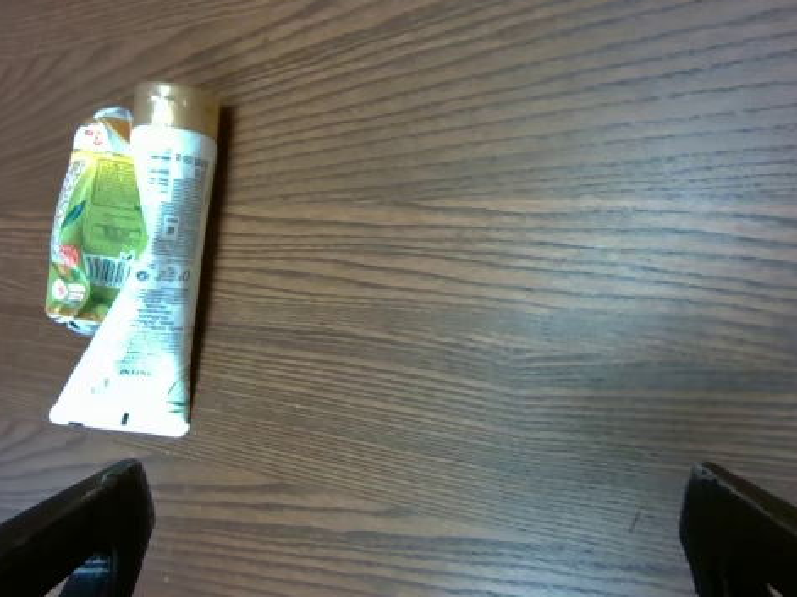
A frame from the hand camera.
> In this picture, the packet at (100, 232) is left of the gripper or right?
Left.
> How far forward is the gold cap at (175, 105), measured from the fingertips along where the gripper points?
25.0 cm.
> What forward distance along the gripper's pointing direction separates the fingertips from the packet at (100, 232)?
24.8 cm.
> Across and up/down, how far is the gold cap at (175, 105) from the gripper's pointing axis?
Left: 13.5 cm; up: 3.8 cm.
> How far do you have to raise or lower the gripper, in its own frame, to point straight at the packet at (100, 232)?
Down: 3.6 cm.
